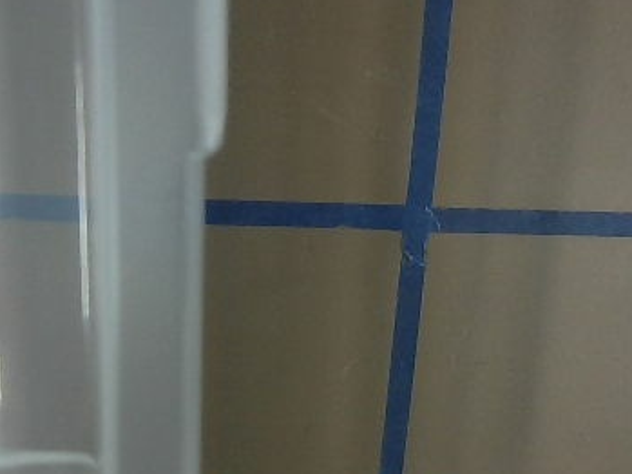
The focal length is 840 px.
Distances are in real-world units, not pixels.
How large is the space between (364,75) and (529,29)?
0.061m

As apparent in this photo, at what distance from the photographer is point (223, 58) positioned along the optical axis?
0.968ft

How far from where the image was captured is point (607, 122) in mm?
319

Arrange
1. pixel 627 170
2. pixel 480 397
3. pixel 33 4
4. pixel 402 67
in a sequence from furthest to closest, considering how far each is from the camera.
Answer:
pixel 480 397 > pixel 627 170 > pixel 402 67 > pixel 33 4

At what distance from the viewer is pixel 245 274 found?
1.057ft

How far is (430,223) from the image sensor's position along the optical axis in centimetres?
32.4

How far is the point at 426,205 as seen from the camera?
12.65 inches

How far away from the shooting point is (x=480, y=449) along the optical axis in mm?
358

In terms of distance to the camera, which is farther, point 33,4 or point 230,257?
point 230,257

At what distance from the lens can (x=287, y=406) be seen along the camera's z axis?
13.46 inches

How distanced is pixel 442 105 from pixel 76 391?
0.179 metres

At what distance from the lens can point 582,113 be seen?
1.039ft

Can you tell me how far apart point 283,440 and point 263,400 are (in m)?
0.020

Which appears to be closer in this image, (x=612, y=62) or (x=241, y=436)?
(x=612, y=62)

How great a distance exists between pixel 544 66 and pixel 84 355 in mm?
205

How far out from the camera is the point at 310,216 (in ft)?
1.043

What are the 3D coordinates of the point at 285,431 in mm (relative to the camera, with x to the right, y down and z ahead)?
(-13, 80, 345)

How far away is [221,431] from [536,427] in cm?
13.2

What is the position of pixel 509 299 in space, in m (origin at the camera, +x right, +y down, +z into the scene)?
(0.077, 0.025, 0.337)

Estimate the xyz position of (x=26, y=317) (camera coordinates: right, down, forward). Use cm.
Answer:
(-11.0, 3.1, 31.8)

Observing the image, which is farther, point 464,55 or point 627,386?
point 627,386

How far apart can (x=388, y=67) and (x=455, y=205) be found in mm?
59

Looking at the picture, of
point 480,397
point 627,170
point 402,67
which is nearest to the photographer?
point 402,67
